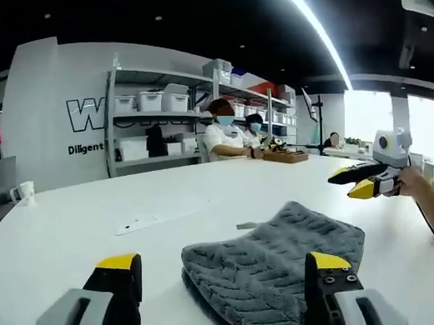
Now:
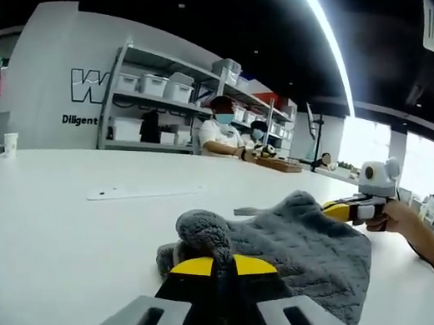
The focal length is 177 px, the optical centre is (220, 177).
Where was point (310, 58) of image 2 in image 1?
[297, 42]
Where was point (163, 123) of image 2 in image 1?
[167, 135]
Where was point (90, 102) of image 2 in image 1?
[92, 129]
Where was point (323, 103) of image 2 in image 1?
[319, 82]
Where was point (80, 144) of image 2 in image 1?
[91, 171]
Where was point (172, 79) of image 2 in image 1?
[166, 91]
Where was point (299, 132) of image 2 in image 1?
[301, 116]
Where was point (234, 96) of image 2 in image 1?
[230, 94]
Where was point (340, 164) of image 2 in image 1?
[347, 141]
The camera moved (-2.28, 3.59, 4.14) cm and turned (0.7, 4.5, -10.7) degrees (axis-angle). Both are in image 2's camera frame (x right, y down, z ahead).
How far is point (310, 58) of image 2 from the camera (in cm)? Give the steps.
Same point in image 1: (297, 42)
Lens distortion: too large to triangulate
Depth by eye ≈ 268.1 cm
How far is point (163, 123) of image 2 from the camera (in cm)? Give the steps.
Same point in image 1: (167, 135)
Lens distortion: too large to triangulate
Depth by eye ≈ 272.3 cm
